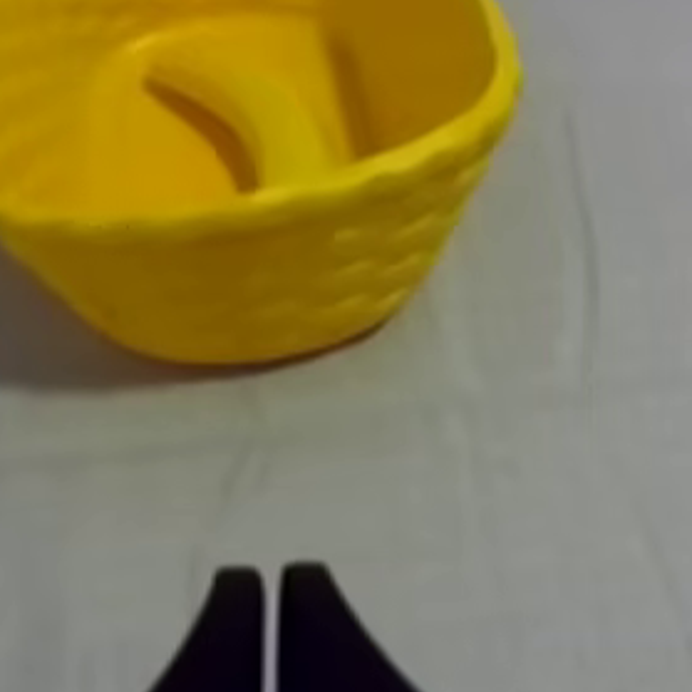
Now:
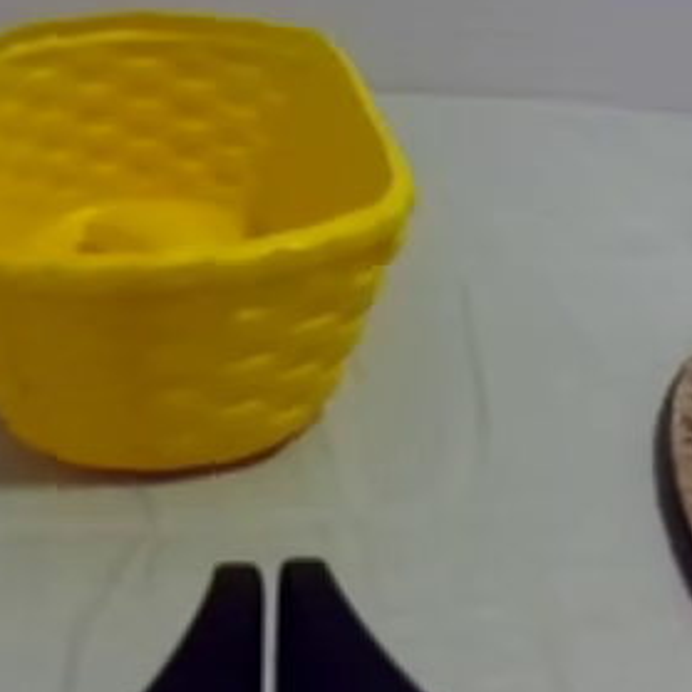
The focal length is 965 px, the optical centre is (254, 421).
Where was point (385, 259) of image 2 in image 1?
[489, 150]
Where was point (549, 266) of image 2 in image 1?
[655, 69]
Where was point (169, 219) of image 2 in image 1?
[240, 42]
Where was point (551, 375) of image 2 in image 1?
[663, 210]
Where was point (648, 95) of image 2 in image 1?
out of view
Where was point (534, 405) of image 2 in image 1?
[646, 248]
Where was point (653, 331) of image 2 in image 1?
out of view
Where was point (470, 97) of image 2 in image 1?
out of view
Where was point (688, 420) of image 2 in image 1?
out of view
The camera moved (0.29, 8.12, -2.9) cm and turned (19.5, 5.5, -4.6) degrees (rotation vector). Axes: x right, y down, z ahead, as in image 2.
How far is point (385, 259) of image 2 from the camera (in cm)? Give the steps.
In image 1: (489, 150)
Lens distortion: too large to triangulate
Depth by eye: about 34.5 cm
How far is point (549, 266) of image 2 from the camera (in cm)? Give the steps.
In image 1: (655, 69)
Lens distortion: too large to triangulate
Depth by eye: about 51.8 cm
